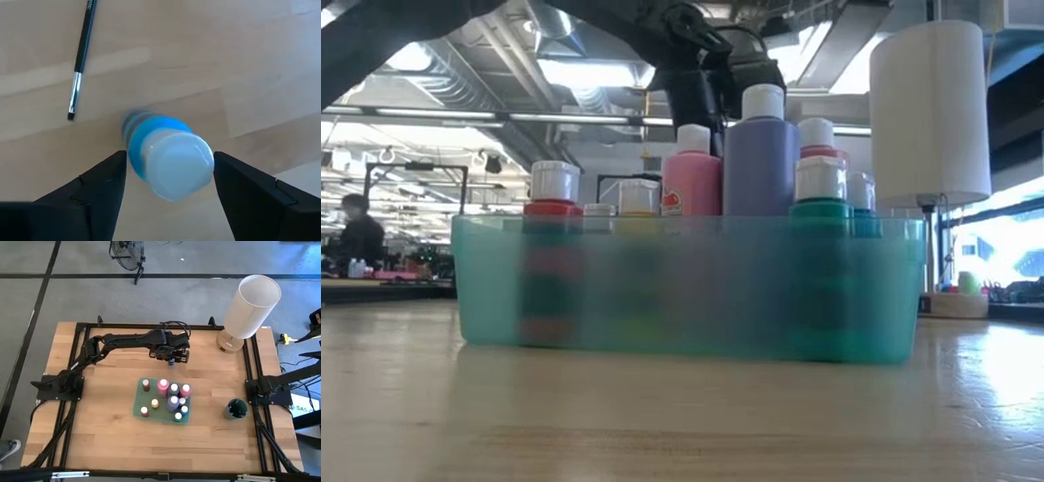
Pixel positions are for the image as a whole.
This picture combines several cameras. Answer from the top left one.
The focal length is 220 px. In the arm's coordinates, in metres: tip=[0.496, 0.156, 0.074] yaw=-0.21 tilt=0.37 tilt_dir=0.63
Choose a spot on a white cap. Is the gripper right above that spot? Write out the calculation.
White cap: at (180, 164)
Spot straight below the gripper: (168, 160)
Error right in the image ≈ -0.005 m (measured in the arm's xy plane; from this camera angle, the point appears right of the landing spot)
Error up in the image ≈ 0.006 m
Image right, in the arm's axes = (cos(yaw), sin(yaw)) = (cos(-0.21), sin(-0.21)) = (0.978, -0.208)
Image up, in the arm's axes = (-sin(yaw), cos(yaw)) = (0.208, 0.978)
Move = error right × image right + error up × image up = -0.005 × (0.978, -0.208) + 0.006 × (0.208, 0.978) = (-0.004, 0.007) m
Target = tip + move = (0.496, 0.156) + (-0.004, 0.007) = (0.492, 0.163) m
Distance to move = √((-0.004)² + 0.007²) = 0.008 m
Lined up (within 0.02 m)? 0.008 < 0.02, so yes
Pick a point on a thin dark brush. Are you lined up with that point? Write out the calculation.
Thin dark brush: at (82, 60)
Spot straight below the gripper: (168, 160)
Error right in the image ≈ -0.045 m
Error up in the image ≈ 0.061 m
Image right, in the arm's axes = (cos(yaw), sin(yaw)) = (cos(-0.21), sin(-0.21)) = (0.978, -0.208)
Image up, in the arm's axes = (-sin(yaw), cos(yaw)) = (0.208, 0.978)
Move = error right × image right + error up × image up = -0.045 × (0.978, -0.208) + 0.061 × (0.208, 0.978) = (-0.031, 0.069) m
Target = tip + move = (0.496, 0.156) + (-0.031, 0.069) = (0.465, 0.225) m
Distance to move = √((-0.031)² + 0.069²) = 0.076 m
Lined up (within 0.02 m)? 0.076 ≥ 0.02, so no
